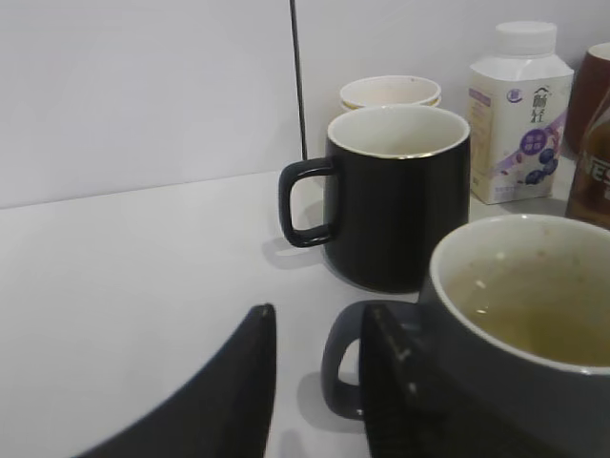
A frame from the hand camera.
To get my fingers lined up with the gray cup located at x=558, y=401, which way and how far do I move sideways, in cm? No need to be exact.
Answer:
7 centimetres right
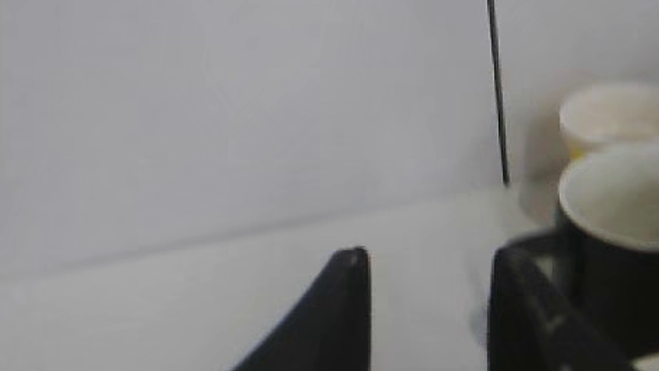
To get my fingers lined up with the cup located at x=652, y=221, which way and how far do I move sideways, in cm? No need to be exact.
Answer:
12 centimetres right
